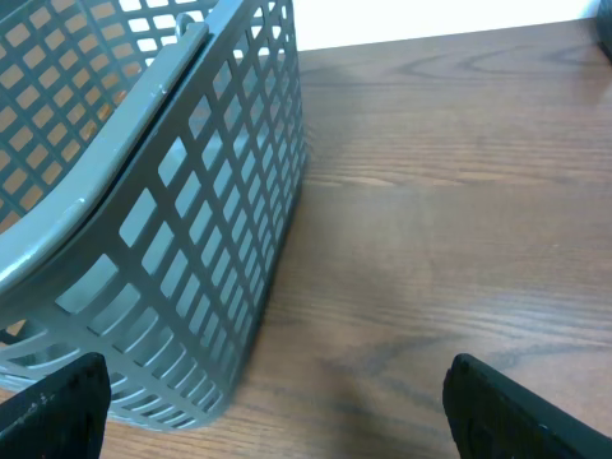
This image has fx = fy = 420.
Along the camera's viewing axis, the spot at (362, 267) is 42.7 cm out.
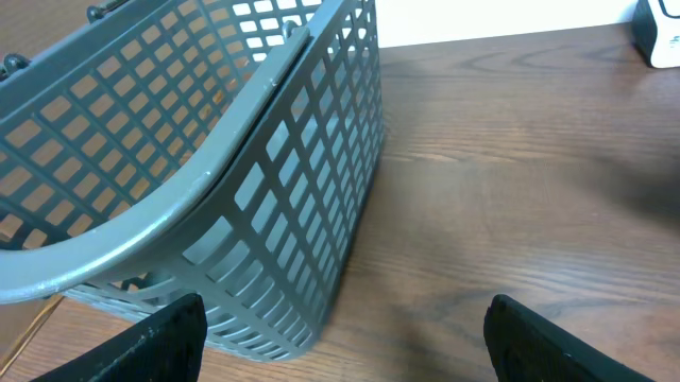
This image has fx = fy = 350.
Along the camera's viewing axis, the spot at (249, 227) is 19.0 cm out.
